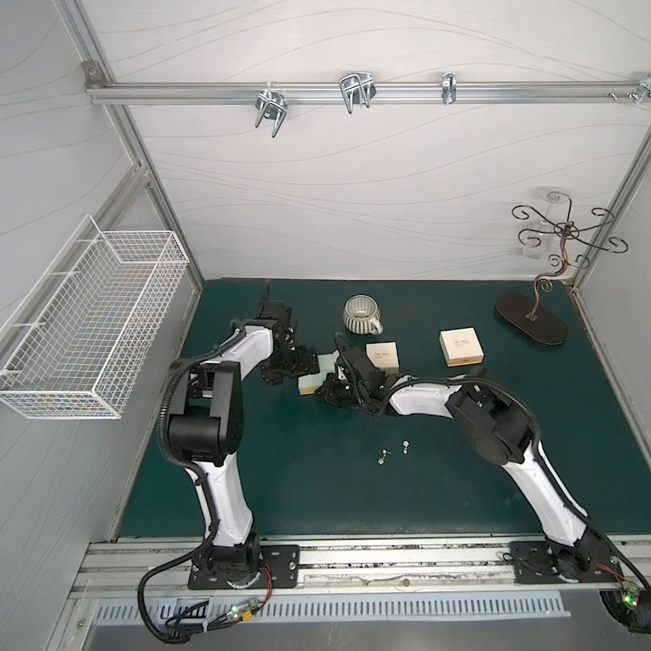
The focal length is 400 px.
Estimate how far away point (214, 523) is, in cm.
59.7
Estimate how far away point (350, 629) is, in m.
0.69
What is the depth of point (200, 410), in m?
0.54
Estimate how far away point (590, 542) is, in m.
0.66
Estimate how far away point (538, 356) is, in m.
1.08
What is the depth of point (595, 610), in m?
0.71
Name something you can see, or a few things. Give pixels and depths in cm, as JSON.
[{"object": "large cream jewelry box", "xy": [460, 347], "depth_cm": 104.8}, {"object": "aluminium front rail", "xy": [333, 566], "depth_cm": 76.0}, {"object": "white slotted cable duct", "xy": [417, 607], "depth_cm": 71.4}, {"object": "black metal jewelry stand", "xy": [521, 312], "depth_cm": 113.6}, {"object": "grey ribbed ceramic cup", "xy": [365, 318], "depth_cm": 105.5}]
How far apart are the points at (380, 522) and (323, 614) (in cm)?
18.2
